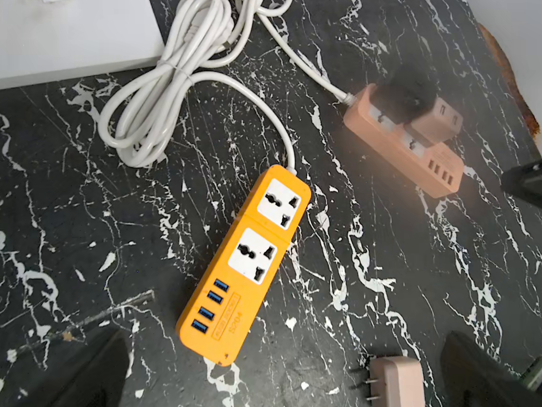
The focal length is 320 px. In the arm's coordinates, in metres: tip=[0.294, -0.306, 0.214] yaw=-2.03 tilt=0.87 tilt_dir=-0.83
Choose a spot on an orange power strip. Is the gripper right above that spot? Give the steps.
Orange power strip: pixel (244, 263)
Going straight down, the gripper lands at: (199, 310)
Error right in the picture ≈ 0.033 m
Error up in the picture ≈ 0.032 m
Picture right, in the arm's axes = (cos(yaw), sin(yaw)) = (cos(-2.03), sin(-2.03)) = (-0.443, -0.896)
Picture up, in the arm's axes = (-sin(yaw), cos(yaw)) = (0.896, -0.443)
Move = error right × picture right + error up × picture up = 0.033 × (-0.443, -0.896) + 0.032 × (0.896, -0.443) = (0.014, -0.044) m
Goal = tip + move = (0.294, -0.306) + (0.014, -0.044) = (0.308, -0.350) m
Distance to move = √(0.014² + (-0.044)²) = 0.046 m
Lined up (within 0.02 m)? 0.046 ≥ 0.02, so no
